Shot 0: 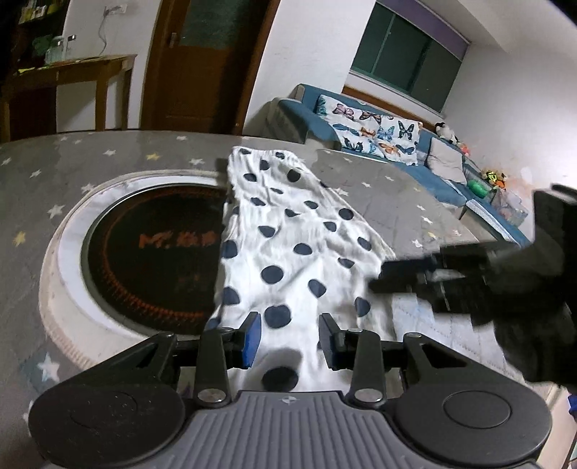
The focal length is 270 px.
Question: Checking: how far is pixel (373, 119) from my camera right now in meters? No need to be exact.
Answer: Roughly 2.1 m

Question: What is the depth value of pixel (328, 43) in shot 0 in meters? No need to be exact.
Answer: Roughly 1.7 m

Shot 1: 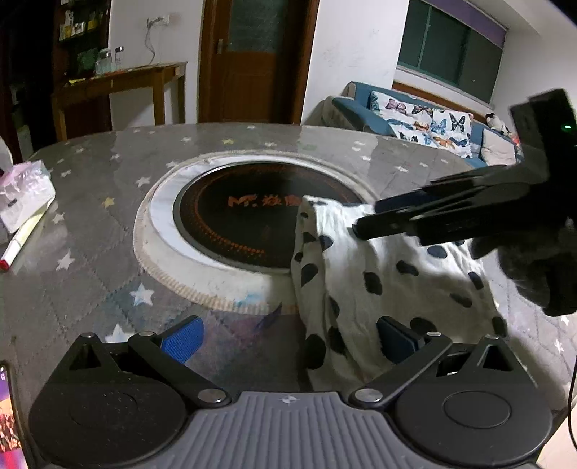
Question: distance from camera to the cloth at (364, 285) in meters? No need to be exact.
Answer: Roughly 0.2 m

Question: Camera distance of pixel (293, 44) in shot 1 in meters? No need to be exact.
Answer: Roughly 1.8 m

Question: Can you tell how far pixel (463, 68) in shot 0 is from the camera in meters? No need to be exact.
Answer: Roughly 2.6 m

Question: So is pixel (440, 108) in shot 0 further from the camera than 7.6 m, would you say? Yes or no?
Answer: No

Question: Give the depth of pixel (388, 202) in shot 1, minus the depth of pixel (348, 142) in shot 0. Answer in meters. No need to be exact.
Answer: -1.7 m

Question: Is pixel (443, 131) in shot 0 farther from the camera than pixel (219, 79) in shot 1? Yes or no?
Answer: Yes

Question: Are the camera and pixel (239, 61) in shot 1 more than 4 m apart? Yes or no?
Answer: No

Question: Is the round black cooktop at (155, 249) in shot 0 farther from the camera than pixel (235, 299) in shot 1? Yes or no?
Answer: Yes

